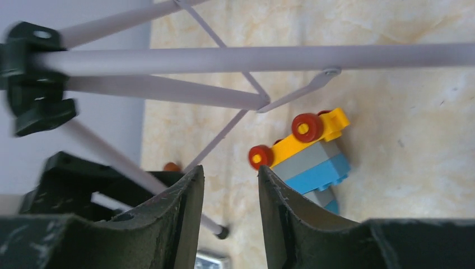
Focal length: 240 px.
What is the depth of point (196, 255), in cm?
42.8
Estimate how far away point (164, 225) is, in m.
0.065
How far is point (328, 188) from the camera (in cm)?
25.3
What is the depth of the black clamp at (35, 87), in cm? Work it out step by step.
Real size ≈ 6.2 cm
Edge pixels: (24, 22), (43, 130)
Size in the image = √((43 - 24)² + (130 - 22)²) = 110 px
Distance from the camera = focal length · real size / size in the image = 240 · 6.2 / 110 = 13.5 cm
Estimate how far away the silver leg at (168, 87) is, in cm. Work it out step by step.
Real size ≈ 1.6 cm
Edge pixels: (167, 100), (169, 78)
Size in the image = √((169 - 167)² + (100 - 78)²) = 22 px
Distance from the camera = focal length · real size / size in the image = 240 · 1.6 / 22 = 17.5 cm
